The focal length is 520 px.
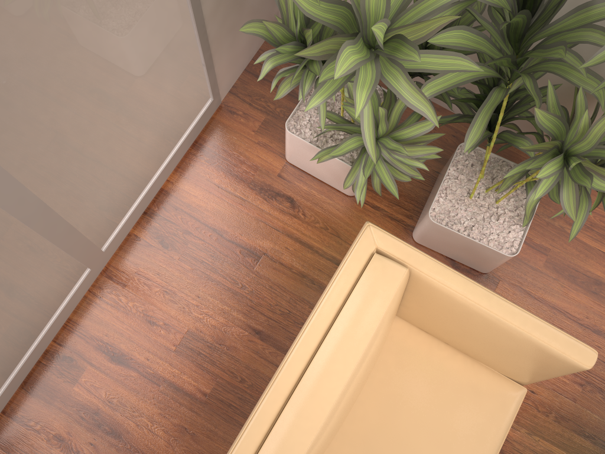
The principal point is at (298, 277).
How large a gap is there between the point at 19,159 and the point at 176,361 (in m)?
1.15

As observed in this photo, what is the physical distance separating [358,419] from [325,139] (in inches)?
48.5

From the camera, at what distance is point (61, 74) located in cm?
156

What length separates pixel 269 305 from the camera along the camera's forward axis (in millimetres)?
2481

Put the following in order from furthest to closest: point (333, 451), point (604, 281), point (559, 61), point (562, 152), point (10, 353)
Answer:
1. point (604, 281)
2. point (10, 353)
3. point (333, 451)
4. point (559, 61)
5. point (562, 152)

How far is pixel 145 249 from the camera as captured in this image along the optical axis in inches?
99.6

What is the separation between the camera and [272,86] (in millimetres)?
1790

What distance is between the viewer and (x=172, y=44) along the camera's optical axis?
2.01 m

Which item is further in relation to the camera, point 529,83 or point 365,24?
point 529,83

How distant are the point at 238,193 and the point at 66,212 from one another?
0.88m

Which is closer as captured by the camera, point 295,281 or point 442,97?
point 442,97

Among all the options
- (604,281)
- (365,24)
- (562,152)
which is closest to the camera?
(365,24)

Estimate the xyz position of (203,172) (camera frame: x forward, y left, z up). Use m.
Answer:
(2.63, 0.48, 0.53)

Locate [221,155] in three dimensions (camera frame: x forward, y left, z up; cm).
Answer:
(265, 39, 62)

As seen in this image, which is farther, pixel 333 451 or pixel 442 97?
pixel 442 97

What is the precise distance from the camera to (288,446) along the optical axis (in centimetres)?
154

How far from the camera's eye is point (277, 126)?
270cm

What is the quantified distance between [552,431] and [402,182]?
1.37 m

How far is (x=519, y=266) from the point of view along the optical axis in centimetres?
256

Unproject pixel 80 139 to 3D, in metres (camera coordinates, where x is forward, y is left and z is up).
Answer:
(1.81, 0.76, 0.48)

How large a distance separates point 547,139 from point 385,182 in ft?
2.80

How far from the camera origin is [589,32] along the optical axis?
4.90ft

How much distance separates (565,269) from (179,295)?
189 centimetres
